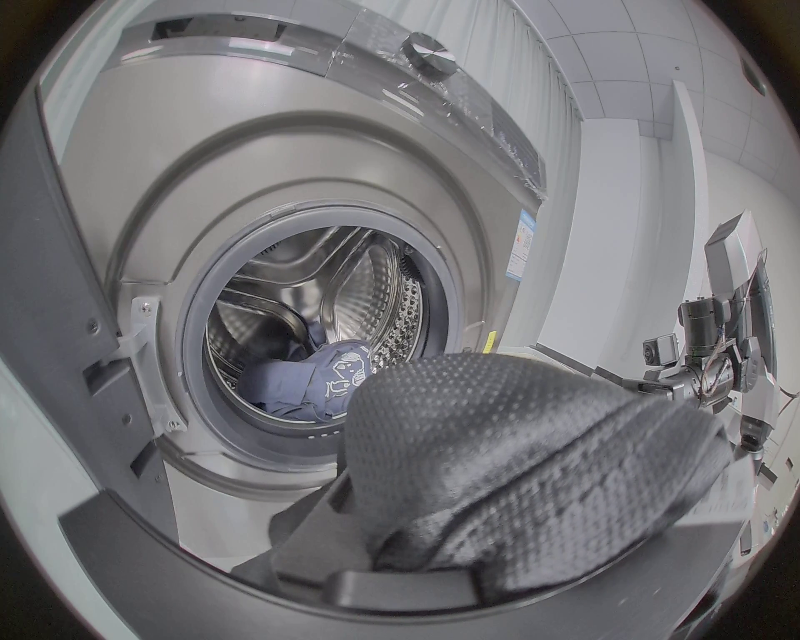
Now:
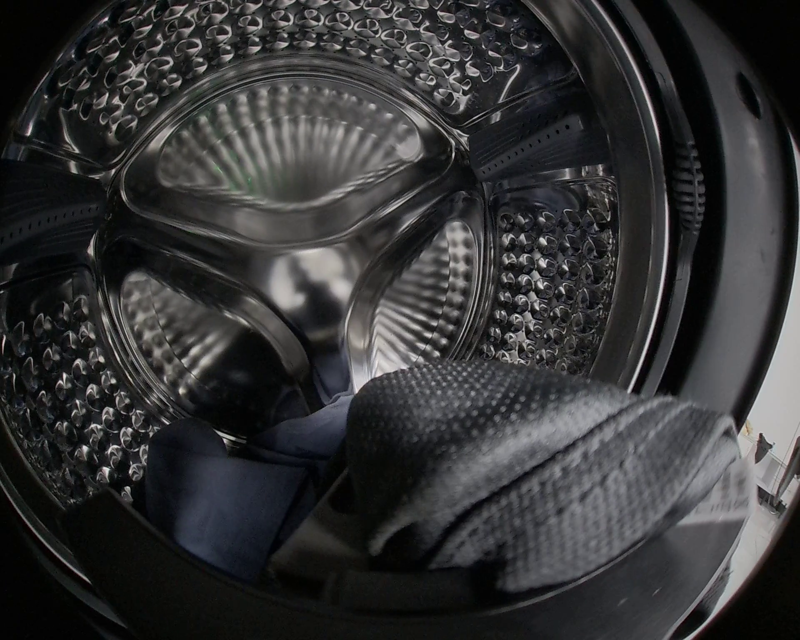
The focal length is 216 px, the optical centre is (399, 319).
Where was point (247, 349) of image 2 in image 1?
[276, 329]
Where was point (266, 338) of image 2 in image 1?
[286, 322]
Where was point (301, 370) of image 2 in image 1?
[302, 335]
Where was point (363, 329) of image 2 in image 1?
[329, 312]
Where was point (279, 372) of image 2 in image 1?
[292, 338]
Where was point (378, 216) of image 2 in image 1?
[328, 260]
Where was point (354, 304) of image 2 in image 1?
[323, 302]
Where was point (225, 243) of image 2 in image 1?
[261, 284]
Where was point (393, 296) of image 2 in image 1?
[342, 295]
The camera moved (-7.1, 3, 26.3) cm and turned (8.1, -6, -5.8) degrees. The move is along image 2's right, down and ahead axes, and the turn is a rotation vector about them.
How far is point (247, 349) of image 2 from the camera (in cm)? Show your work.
Same point in image 1: (276, 329)
Lens distortion: too large to triangulate
Estimated depth: about 19.7 cm
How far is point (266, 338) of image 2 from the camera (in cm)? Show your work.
Same point in image 1: (286, 322)
Lens distortion: too large to triangulate
Estimated depth: about 19.3 cm
